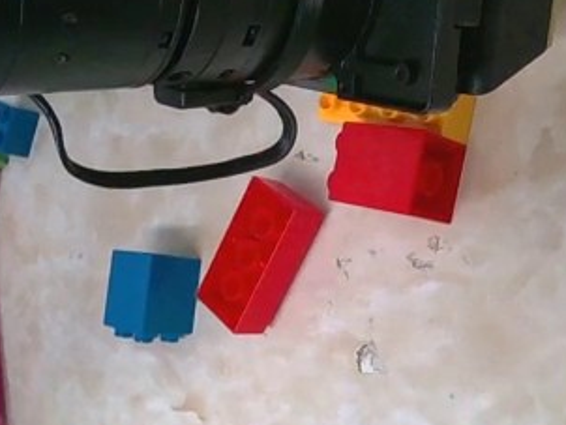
closer one? pixel <188, 188> / pixel <417, 193>
A) pixel <417, 193> B) pixel <188, 188>
A
what depth is pixel <473, 81> at
A) 8 inches B) 15 inches C) 5 inches
A
Depth of pixel <420, 407> from the viewer?
A) 21 inches B) 39 inches C) 11 inches D) 74 inches
C
Estimate the camera's range to pixel <418, 397>.
A) 11 inches B) 40 inches C) 21 inches D) 6 inches
A
Please report the distance between the lens and pixel <482, 139>.
A) 21 inches B) 11 inches
B
Give me the depth of pixel <336, 328>.
A) 18 inches B) 12 inches
B
Straight-line distance, pixel <336, 328> to pixel <188, 188>?
A) 9 inches B) 2 inches C) 5 inches D) 18 inches
C
